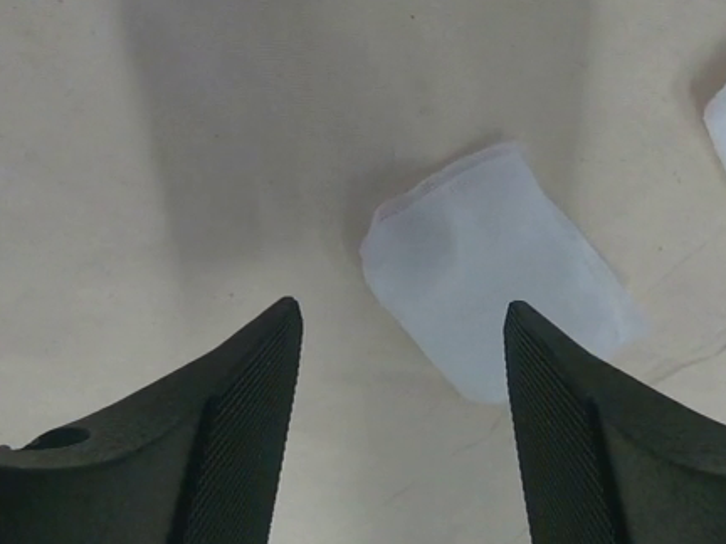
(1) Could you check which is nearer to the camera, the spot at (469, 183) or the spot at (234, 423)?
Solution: the spot at (234, 423)
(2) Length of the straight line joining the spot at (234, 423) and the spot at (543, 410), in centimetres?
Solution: 5.1 centimeters
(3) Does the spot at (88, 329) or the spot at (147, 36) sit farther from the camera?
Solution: the spot at (88, 329)
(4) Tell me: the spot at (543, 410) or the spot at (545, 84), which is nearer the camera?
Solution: the spot at (543, 410)
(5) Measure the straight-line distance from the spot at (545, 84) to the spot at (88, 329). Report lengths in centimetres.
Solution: 13.0 centimeters
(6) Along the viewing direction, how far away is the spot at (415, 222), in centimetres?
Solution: 16.7 centimeters
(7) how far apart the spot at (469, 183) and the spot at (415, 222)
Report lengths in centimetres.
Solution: 1.7 centimeters
